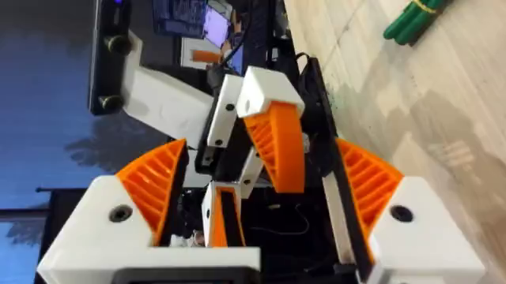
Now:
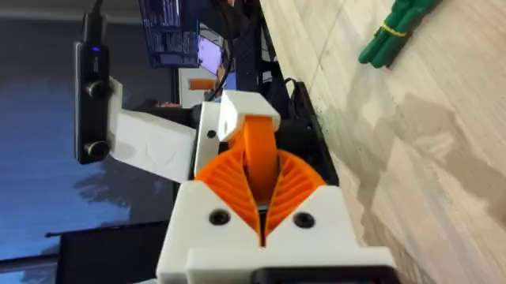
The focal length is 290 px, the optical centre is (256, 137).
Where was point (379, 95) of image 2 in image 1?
[398, 73]
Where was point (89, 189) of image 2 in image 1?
[80, 153]
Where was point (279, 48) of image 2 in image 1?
[294, 23]
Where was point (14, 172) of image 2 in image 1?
[6, 125]
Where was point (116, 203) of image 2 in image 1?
[105, 169]
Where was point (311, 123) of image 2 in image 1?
[320, 99]
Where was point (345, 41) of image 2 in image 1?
[369, 18]
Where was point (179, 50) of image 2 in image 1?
[185, 18]
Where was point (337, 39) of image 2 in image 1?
[360, 15]
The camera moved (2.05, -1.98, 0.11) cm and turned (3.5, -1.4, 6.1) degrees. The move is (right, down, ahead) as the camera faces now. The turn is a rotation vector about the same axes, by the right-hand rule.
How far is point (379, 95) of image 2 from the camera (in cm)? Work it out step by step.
Same point in image 1: (398, 73)
Lens distortion: small
With the camera's turn undone = (398, 73) rotated by (-3.5, 1.4, -6.1) degrees = (398, 76)
Shift in x = 398 − 379 = 19 px
Pixels from centre = 398 − 256 = 142 px
Depth = (focal length × move right − pixels from centre × move ahead) ÷ shift = (290 × 2.05 − 142 × 0.11) ÷ 19 = (594.5 − 15.62) ÷ 19 = 578.88 ÷ 19 = 30.5 cm
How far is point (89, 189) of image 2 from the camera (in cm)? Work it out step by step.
Same point in image 1: (80, 153)
Lens distortion: small
With the camera's turn undone = (80, 153) rotated by (-3.5, 1.4, -6.1) degrees = (92, 189)
Shift in x = 92 − 89 = 3 px, too small to triangulate
Estimated depth ≈ 156.6 cm
